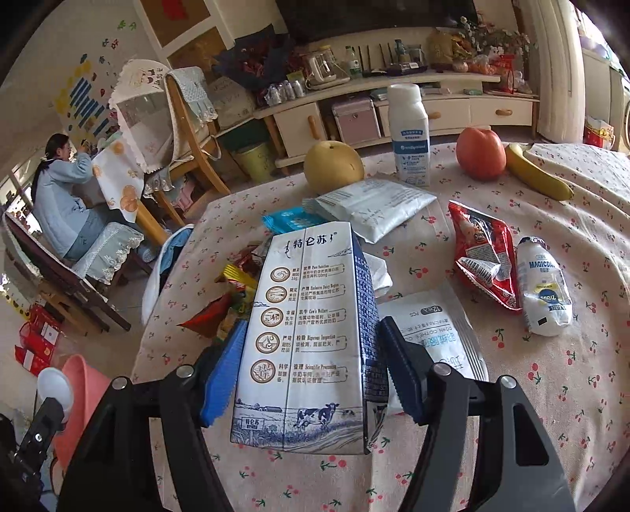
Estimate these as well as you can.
Question: quick q: point (485,372) under 60 millimetres from the cam? Write 1 for yes and 0 for no.
Answer: 0

Question: Along the viewing direction, how far away is point (136,335)?
Answer: Roughly 947 millimetres

Question: Which is farther away in this picture, point (158,212) or point (224,64)?
Answer: Point (158,212)

Question: Could you figure out which of point (220,429) and point (427,269) is farther away?
Answer: Point (427,269)

